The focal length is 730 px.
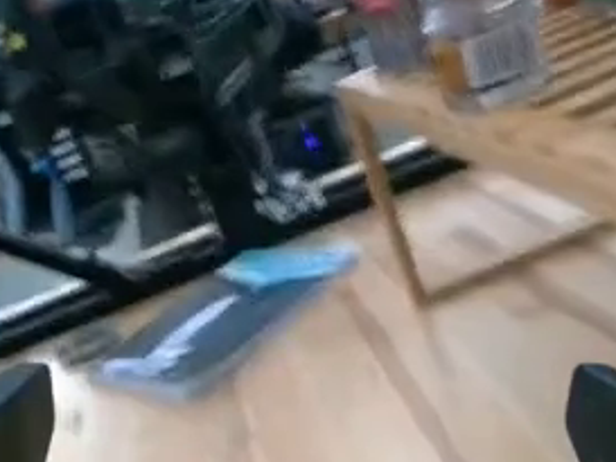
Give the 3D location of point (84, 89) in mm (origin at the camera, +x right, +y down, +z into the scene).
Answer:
(-172, -108, 559)

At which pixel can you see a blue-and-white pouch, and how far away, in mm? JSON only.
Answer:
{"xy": [204, 323], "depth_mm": 622}

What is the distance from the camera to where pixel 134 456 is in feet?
1.547

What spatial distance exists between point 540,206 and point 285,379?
10.49 inches

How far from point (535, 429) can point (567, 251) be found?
0.195 meters

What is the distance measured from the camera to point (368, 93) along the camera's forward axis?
414 mm

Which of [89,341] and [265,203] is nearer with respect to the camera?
[89,341]

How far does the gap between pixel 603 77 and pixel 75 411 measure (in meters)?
0.454

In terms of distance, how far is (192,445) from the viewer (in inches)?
18.11

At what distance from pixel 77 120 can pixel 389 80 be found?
27.5 cm

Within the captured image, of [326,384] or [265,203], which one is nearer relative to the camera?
[326,384]

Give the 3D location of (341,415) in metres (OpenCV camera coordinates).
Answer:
(0.019, 0.110, 0.435)

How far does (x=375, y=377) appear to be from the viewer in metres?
0.463

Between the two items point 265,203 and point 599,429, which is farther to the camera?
point 265,203

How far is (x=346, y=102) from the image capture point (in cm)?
47.3

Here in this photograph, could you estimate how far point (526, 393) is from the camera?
1.309ft

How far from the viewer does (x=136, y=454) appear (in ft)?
1.553

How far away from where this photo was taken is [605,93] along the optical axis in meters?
0.250
